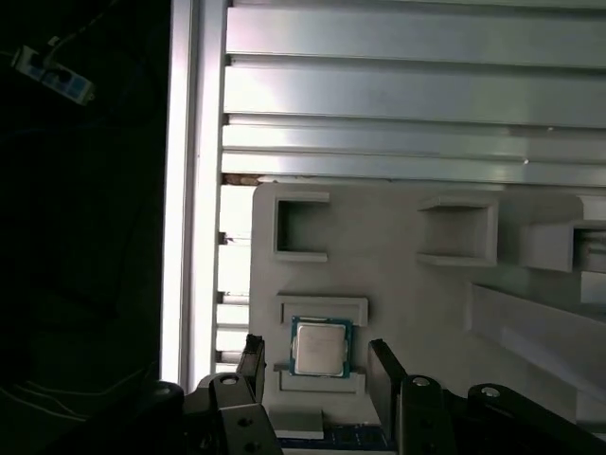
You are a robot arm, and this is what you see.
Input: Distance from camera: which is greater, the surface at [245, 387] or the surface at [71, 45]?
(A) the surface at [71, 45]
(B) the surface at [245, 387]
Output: (A) the surface at [71, 45]
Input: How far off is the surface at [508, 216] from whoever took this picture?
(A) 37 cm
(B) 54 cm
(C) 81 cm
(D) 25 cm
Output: (D) 25 cm
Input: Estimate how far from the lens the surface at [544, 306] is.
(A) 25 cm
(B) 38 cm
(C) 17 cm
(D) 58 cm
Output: (C) 17 cm
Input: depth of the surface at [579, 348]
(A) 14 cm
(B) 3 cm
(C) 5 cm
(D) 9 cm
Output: (A) 14 cm
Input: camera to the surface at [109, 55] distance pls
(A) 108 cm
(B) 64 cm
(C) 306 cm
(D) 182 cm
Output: (A) 108 cm
